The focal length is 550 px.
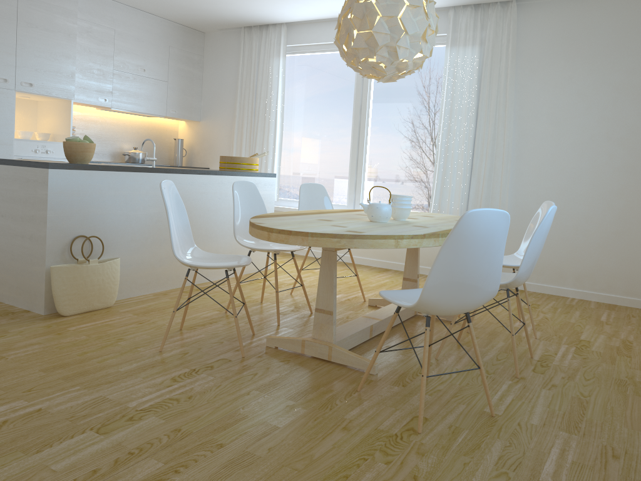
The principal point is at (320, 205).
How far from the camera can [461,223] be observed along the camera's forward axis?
2.12m

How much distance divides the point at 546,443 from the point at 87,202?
9.79ft

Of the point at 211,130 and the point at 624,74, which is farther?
the point at 211,130

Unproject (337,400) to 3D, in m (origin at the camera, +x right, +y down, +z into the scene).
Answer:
(0.08, 0.86, 2.45)

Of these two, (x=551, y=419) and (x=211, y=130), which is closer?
(x=551, y=419)

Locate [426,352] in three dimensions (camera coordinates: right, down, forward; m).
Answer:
(0.43, 0.60, 2.26)

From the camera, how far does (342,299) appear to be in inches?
173

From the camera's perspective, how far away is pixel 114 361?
8.99ft

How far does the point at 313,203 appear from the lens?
4.58 m

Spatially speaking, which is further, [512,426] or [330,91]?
[330,91]

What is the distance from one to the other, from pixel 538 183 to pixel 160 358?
3828 millimetres

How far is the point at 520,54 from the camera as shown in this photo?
5.24m

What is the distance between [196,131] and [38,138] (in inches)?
86.1

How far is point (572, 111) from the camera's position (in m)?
5.02

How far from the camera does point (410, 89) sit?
5.90 meters

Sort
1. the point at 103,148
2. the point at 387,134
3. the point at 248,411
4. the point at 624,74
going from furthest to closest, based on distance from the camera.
the point at 103,148
the point at 387,134
the point at 624,74
the point at 248,411

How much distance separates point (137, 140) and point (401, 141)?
3312mm

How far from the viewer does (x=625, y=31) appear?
4.79 meters

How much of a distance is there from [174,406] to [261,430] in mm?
408

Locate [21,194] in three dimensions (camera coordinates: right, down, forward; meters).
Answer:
(-1.91, -0.07, 3.54)

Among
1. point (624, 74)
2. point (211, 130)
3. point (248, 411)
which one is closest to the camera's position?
point (248, 411)

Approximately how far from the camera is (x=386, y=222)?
325cm

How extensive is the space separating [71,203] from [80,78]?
2.71 metres
